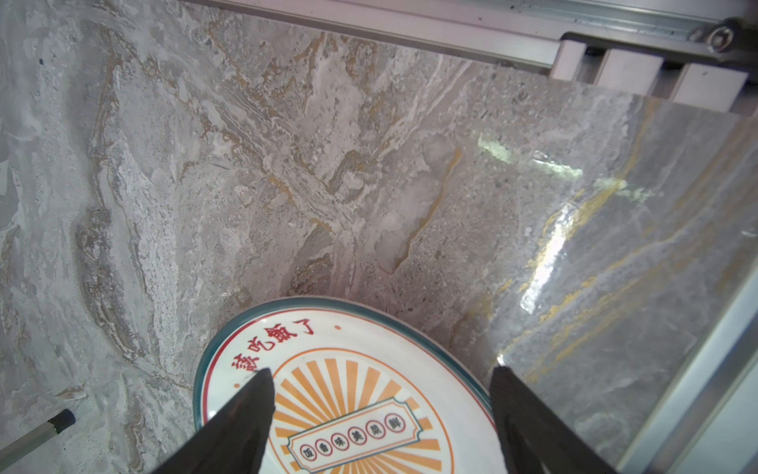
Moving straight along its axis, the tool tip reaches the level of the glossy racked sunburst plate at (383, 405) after 28mm.
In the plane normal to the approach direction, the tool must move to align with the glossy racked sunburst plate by 1mm right and 57mm down.
